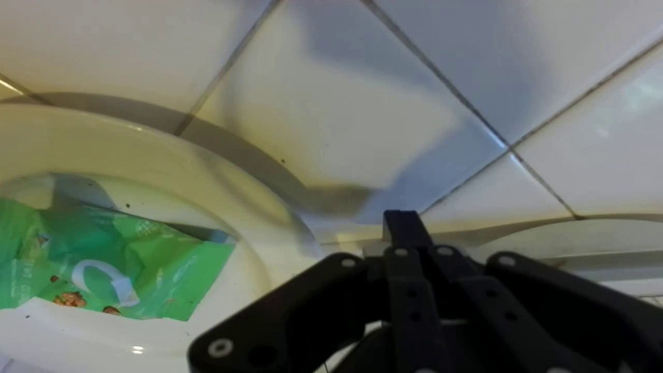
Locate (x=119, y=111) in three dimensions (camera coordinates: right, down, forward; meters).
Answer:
(-0.085, -0.031, 0.151)

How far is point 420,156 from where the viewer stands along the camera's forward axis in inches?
6.48

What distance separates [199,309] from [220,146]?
109 millimetres

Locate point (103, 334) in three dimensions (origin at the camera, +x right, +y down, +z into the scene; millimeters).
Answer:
(-138, 88, 229)

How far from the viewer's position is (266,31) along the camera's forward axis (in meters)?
0.13

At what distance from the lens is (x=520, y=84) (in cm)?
14.5

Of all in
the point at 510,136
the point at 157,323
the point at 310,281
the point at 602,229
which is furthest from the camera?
the point at 157,323

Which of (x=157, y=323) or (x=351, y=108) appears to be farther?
(x=157, y=323)

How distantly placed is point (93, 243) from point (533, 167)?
0.19 m

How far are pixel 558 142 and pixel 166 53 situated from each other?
160 mm

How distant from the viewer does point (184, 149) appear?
13.6 centimetres

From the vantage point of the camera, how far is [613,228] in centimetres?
18.3

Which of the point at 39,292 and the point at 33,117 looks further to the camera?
the point at 39,292

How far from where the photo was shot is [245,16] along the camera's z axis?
0.423ft

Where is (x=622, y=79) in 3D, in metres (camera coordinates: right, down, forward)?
(0.109, -0.041, 0.144)

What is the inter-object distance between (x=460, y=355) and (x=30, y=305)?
0.760ft

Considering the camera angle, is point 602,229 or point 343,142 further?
point 602,229

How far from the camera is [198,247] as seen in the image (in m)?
0.17

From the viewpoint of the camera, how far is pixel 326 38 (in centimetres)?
13.4

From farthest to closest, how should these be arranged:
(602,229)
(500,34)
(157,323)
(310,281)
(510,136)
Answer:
(157,323)
(602,229)
(510,136)
(500,34)
(310,281)

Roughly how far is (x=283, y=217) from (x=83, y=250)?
7.9 centimetres

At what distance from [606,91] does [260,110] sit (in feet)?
0.44

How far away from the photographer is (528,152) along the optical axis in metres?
0.16
